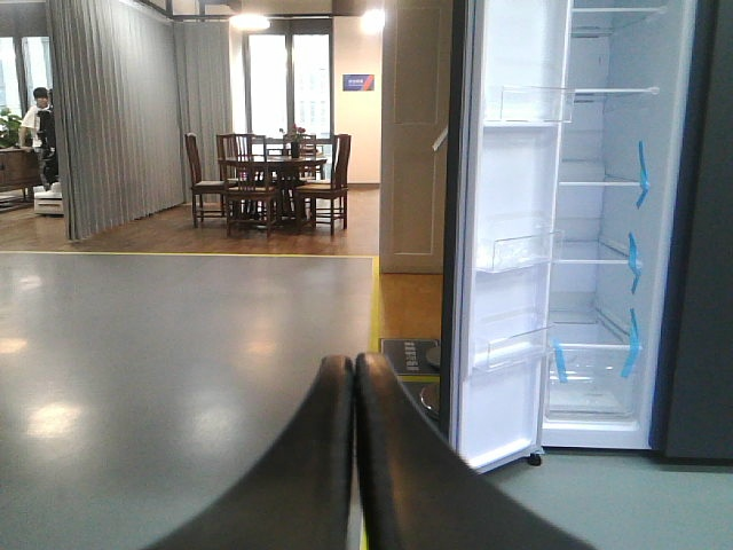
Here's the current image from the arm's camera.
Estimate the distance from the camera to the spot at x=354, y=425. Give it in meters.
About 0.1 meters from the camera.
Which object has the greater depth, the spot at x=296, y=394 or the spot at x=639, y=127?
Probably the spot at x=296, y=394.
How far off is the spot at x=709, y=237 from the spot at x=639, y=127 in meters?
Straight line: 0.4 meters.
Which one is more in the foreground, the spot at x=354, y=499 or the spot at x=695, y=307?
The spot at x=354, y=499 sits closer.
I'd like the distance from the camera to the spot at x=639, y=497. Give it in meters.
Around 1.6 meters.
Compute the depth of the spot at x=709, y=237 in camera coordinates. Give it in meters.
1.6 meters, roughly.
